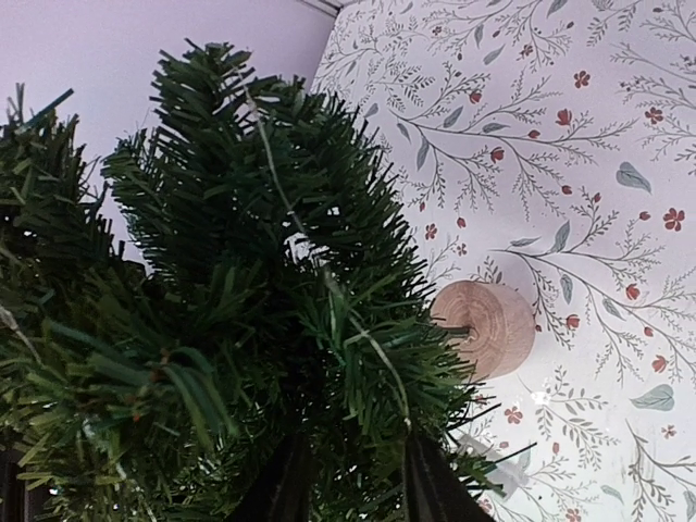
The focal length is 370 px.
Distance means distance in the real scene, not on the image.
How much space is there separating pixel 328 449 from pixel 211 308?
72 mm

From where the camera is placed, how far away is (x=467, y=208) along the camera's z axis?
0.34 metres

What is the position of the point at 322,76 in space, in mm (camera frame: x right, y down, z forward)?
(-49, -326, 607)

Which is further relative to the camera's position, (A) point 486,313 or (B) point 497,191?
(B) point 497,191

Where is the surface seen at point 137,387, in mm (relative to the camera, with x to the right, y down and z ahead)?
(-45, 27, 67)

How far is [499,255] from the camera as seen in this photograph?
30.8 cm

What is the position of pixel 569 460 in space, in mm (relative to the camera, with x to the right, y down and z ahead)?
(171, 157, 225)

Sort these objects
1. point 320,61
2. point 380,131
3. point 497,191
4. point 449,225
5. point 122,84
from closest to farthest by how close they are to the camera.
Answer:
1. point 497,191
2. point 449,225
3. point 380,131
4. point 122,84
5. point 320,61

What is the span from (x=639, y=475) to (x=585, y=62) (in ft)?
1.09

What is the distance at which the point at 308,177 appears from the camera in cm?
13.2

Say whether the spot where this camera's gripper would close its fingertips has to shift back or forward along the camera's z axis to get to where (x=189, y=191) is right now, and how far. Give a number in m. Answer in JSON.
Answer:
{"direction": "forward", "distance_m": 0.030}

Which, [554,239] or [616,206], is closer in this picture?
[616,206]

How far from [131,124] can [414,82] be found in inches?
19.09

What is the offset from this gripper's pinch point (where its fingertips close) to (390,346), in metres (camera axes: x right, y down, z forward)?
(0.011, -0.026, 0.016)

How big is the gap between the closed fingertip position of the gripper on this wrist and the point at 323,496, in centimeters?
4.6

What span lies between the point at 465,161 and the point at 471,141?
0.83 inches

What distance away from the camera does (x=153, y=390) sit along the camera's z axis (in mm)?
67

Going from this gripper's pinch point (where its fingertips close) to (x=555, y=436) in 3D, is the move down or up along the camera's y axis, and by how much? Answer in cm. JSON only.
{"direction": "down", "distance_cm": 8.8}

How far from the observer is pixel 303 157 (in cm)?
13.6

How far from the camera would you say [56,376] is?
0.216 ft

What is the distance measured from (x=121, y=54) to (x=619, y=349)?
76.9 centimetres

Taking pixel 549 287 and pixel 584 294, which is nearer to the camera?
pixel 584 294

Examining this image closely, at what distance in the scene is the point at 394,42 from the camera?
1.504 feet

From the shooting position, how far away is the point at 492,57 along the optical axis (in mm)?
326

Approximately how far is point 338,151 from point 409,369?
84 mm

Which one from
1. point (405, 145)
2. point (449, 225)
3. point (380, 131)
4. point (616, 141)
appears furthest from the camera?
point (380, 131)

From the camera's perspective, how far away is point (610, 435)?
0.20 metres
